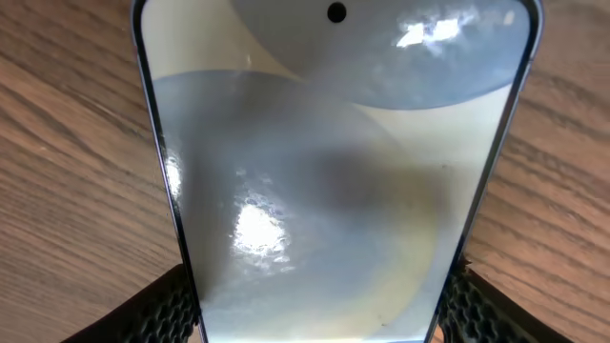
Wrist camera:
Input: Before approaching the phone at column 334, row 162, how far must I move horizontally and vertically to be lined up?
Output: I'd say 7 mm to the right and 44 mm up.
